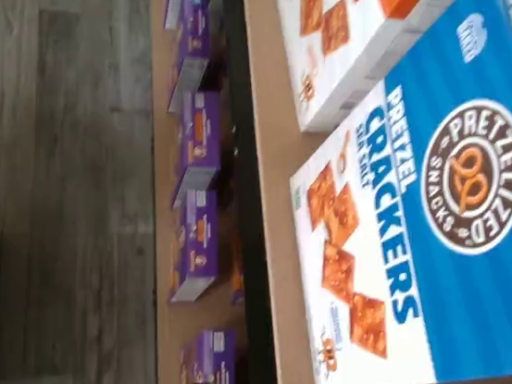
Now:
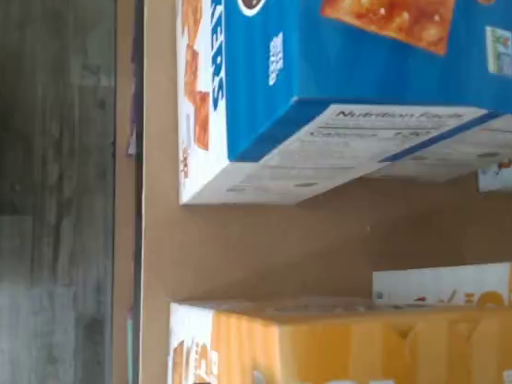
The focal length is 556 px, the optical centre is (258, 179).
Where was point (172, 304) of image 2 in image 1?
out of view
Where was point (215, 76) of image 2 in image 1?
[396, 290]
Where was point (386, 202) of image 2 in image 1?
hidden
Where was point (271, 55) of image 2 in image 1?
out of view
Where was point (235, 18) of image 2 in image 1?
[432, 248]
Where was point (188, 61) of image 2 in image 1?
[330, 257]
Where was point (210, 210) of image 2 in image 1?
out of view
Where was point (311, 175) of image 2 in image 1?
hidden
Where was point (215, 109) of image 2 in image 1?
[400, 322]
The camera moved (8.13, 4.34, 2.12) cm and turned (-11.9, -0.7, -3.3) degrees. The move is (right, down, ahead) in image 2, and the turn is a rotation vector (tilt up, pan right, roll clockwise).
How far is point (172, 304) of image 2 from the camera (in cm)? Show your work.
Same point in image 1: out of view, so can't triangulate
Depth by eye ≈ 31.0 cm
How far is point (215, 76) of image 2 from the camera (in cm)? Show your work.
Same point in image 1: (396, 290)
Lens distortion: small
Without the rotation = (396, 290) rotated by (11.9, 0.7, 3.3) degrees = (397, 181)
Shift in x = 397 − 215 = 182 px
Pixels from centre = 397 − 258 = 139 px
Depth = (focal length × move right − pixels from centre × move ahead) ÷ shift = (556 × 8.13 − 139 × 2.12) ÷ 182 = (4520.28 − 294.68) ÷ 182 = 4225.6 ÷ 182 = 23.2 cm
